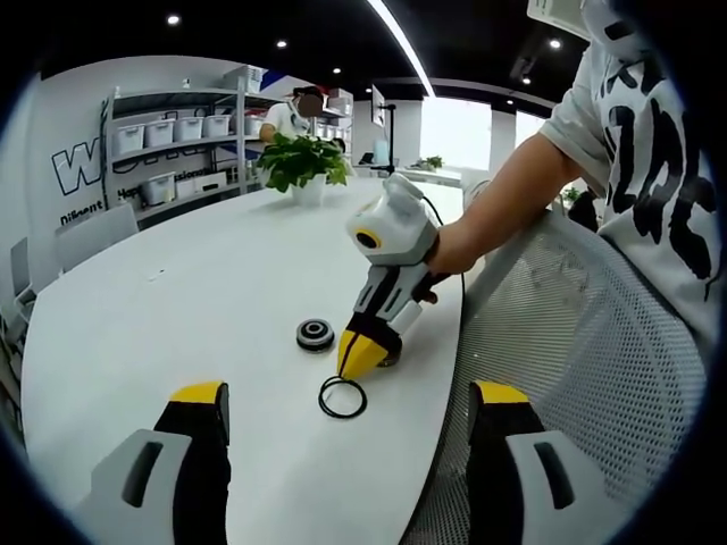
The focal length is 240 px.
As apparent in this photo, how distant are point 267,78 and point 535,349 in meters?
4.243

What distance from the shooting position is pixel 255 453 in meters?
0.149

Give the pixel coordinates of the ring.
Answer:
[343,399]

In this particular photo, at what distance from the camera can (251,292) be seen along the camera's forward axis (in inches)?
14.44

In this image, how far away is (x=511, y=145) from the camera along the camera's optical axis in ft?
12.799

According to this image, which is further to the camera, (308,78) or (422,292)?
(308,78)

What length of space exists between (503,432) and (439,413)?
0.497 ft

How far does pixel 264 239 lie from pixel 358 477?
56.7cm

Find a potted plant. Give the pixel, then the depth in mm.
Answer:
[298, 162], 809 mm

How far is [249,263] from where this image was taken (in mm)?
455

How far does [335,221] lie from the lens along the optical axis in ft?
2.315

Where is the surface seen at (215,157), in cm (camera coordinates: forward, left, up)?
(232.2, 177.6, 148.1)

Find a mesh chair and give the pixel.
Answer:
(544, 328)

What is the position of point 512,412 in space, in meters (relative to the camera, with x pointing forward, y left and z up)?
(0.070, -0.061, -0.054)

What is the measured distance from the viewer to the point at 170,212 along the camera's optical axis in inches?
77.10

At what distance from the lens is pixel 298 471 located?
141mm

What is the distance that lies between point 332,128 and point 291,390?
437.6cm

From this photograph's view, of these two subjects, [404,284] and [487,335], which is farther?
[487,335]

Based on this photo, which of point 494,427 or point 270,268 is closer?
point 494,427

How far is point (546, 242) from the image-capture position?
235 millimetres
